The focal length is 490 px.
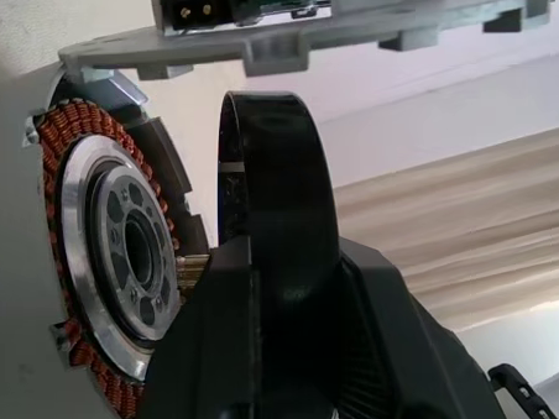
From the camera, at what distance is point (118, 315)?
97 millimetres

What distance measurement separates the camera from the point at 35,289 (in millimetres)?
76

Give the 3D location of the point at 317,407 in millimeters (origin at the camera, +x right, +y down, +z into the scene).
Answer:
(6, 31, 77)

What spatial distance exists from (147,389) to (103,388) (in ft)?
0.083

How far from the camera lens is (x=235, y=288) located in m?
0.071

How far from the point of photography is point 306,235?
0.255 ft

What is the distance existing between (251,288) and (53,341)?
1.39 inches

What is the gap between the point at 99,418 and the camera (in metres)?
0.082

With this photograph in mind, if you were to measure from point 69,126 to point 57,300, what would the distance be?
0.043 metres

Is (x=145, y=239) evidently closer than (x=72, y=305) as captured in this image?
No

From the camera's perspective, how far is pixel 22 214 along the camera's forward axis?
0.077 metres

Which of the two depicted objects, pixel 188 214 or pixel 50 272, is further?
pixel 188 214

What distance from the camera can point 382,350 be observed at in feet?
0.202

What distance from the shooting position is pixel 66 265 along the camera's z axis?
0.284 ft

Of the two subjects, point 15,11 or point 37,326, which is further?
point 15,11

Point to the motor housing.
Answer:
(50, 293)

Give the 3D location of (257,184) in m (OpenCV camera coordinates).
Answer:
(-0.004, -0.004, 0.082)

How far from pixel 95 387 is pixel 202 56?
0.187 feet
